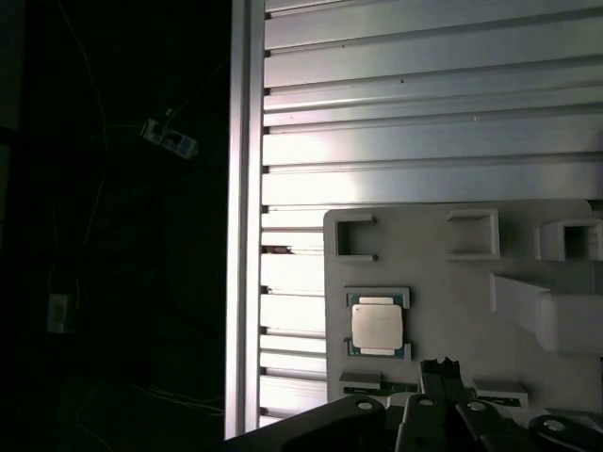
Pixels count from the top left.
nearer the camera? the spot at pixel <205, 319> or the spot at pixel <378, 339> spot at pixel <378, 339>
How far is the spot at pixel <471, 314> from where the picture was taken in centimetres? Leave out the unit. 30.4
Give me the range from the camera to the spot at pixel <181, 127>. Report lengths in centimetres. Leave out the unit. 129.7
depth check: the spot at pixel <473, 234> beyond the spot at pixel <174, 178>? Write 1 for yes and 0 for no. 0
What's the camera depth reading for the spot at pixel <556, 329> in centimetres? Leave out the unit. 17.6
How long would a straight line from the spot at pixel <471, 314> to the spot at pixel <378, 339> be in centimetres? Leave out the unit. 7.9
